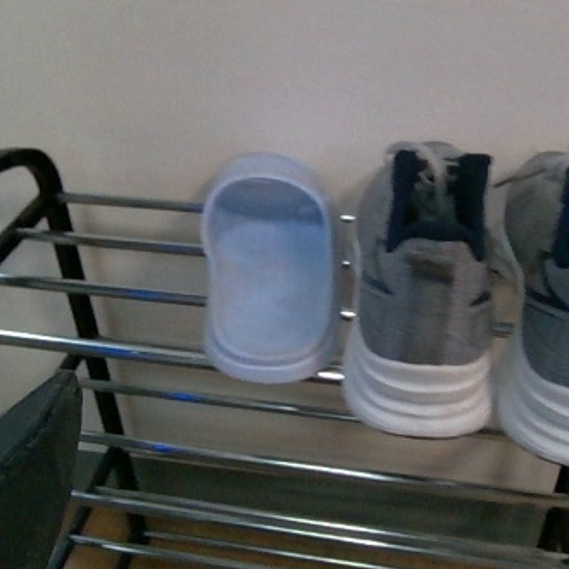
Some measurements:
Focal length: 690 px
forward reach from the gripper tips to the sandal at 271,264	13.7 inches
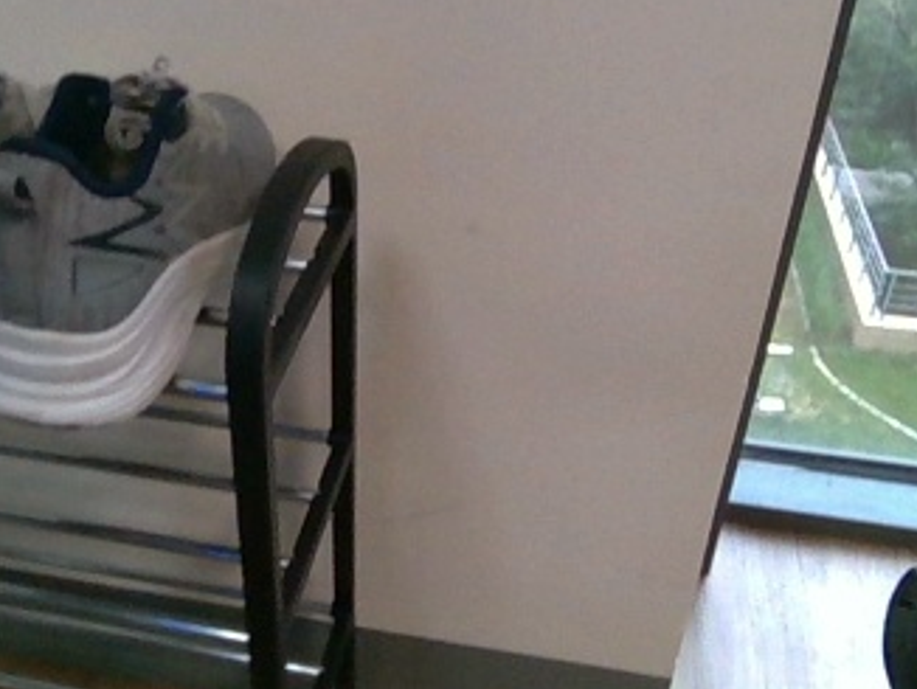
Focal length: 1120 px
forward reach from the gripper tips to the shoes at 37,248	13.2 inches
